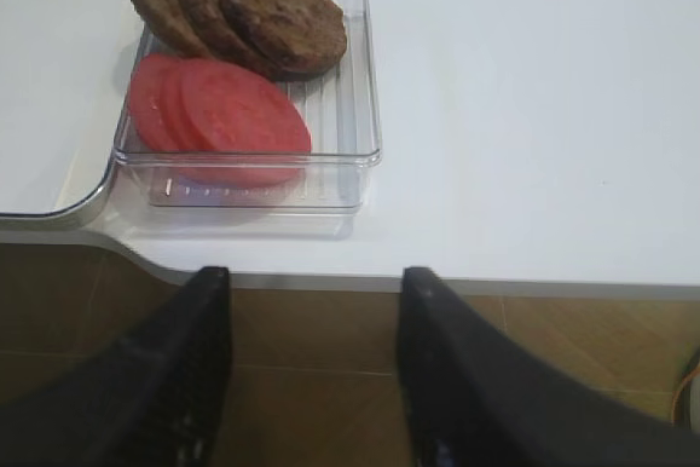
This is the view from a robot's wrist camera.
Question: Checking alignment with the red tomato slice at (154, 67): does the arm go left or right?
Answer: Left

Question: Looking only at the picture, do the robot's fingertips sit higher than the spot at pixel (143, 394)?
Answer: Yes

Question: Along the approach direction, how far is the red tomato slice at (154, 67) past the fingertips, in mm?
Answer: About 217 mm

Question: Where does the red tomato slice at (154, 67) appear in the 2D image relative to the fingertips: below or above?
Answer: Above

